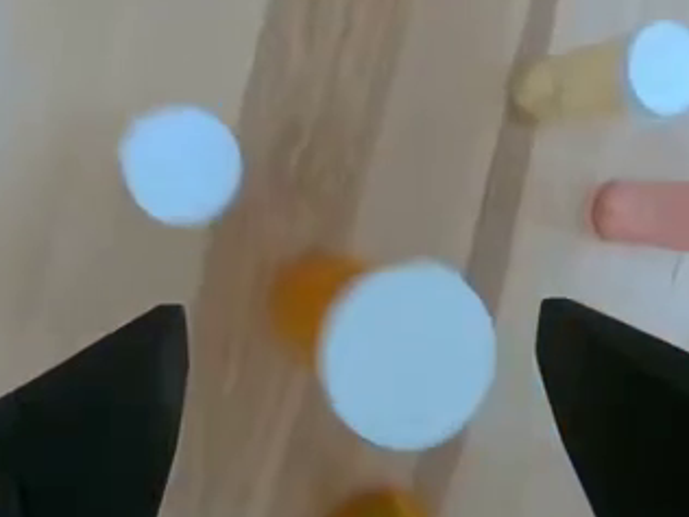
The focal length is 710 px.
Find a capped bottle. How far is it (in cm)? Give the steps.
Position in the image: (404, 354)
Edges: (376, 444), (388, 265)
Span in pixels = sqrt((388 - 376)**2 + (444 - 265)**2) = 179 px
True span ~ 4.3 cm
Distance from the camera = focal length * true span / span in pixels = 710 * 4.3 / 179 = 17.1 cm
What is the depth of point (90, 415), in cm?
7.1
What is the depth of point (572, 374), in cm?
9.4
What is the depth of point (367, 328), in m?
0.167
